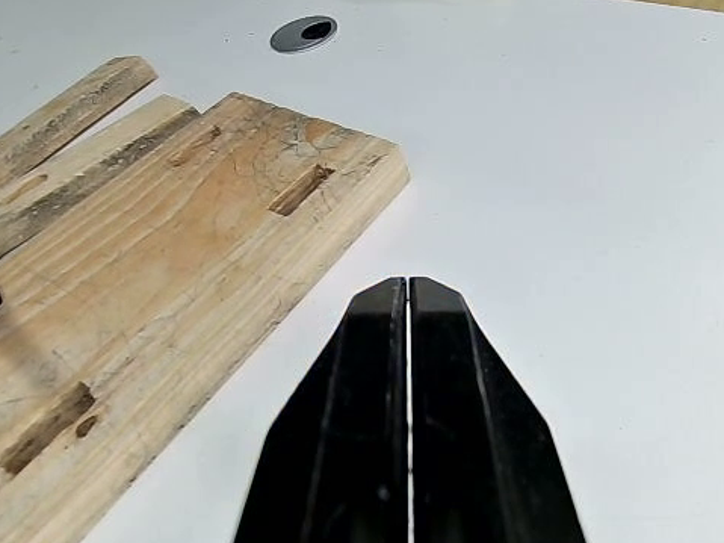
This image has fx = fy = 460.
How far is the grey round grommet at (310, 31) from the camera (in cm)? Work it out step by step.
True span ≈ 5.9 cm
Endpoints: (271, 45), (337, 23)
Apparent span = √((337 - 271)² + (45 - 23)²) = 70 px
Depth = focal length · true span / apparent span = 460 · 5.9 / 70 = 38.8 cm
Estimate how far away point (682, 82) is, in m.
0.273
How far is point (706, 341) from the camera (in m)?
0.176
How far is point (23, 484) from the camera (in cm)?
16.6
